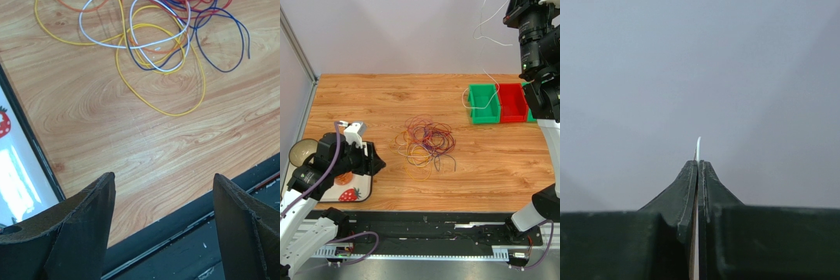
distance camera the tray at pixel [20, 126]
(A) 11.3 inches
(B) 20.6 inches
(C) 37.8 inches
(A) 11.3 inches

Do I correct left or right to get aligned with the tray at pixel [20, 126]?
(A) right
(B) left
(B) left

